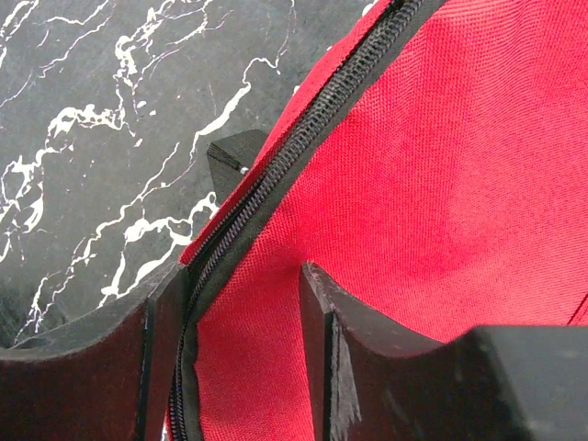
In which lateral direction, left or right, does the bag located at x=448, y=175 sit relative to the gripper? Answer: right
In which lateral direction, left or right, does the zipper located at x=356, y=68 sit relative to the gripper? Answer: right
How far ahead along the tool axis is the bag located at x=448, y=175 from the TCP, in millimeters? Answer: 39mm
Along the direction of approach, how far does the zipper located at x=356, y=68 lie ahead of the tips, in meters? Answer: 0.029m
